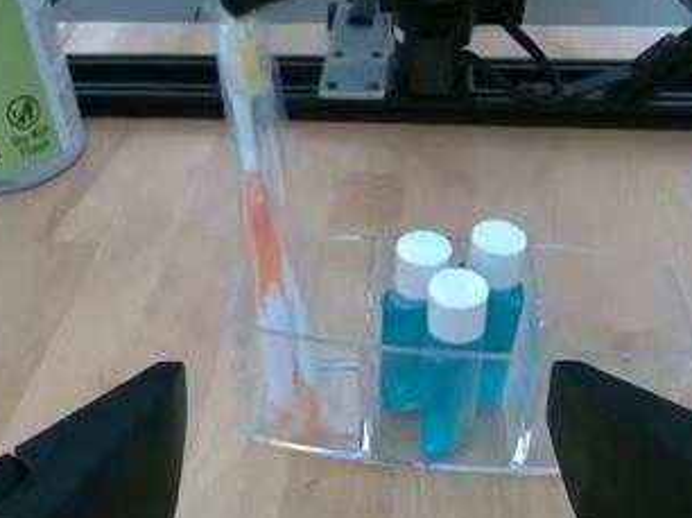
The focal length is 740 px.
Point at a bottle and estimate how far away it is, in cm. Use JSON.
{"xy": [455, 286], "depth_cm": 27.5}
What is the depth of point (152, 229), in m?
0.465
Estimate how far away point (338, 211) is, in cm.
46.9
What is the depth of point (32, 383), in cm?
37.3
